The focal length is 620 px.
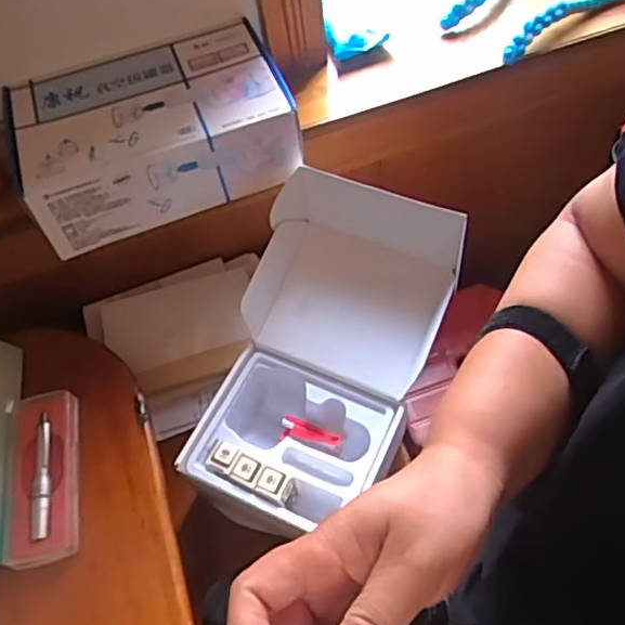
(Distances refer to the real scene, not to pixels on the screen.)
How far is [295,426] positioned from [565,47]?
2.246 feet

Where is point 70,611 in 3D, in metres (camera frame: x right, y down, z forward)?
(-0.230, 0.285, 0.617)

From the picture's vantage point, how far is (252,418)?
33.10 inches

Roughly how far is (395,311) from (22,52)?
63.8cm

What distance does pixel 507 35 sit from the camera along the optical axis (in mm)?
1018

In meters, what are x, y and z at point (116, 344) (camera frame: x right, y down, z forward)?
(-0.262, 0.043, 0.844)

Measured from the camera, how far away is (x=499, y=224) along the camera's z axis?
118.1 centimetres

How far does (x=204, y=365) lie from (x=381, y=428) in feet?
0.922

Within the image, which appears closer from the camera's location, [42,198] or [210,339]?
[42,198]

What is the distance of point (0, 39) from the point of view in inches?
33.17

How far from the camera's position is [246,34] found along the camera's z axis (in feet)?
2.602

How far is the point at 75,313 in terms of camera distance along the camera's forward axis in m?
0.945

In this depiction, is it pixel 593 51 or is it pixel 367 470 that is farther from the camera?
pixel 593 51

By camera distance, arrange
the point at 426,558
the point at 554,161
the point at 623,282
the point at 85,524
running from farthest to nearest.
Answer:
the point at 554,161 > the point at 85,524 > the point at 623,282 > the point at 426,558

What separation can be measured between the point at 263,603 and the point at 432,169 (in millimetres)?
859

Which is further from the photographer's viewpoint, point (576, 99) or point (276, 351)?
point (576, 99)

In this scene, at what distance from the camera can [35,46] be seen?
86.0 cm

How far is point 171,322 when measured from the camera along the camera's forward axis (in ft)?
2.841

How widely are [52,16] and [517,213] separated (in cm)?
84.8

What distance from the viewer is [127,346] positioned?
2.788ft

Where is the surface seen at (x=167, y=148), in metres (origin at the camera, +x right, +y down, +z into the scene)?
(-0.158, -0.179, 0.675)

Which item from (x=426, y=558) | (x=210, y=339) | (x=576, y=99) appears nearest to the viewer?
(x=426, y=558)

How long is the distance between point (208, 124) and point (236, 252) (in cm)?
31.0
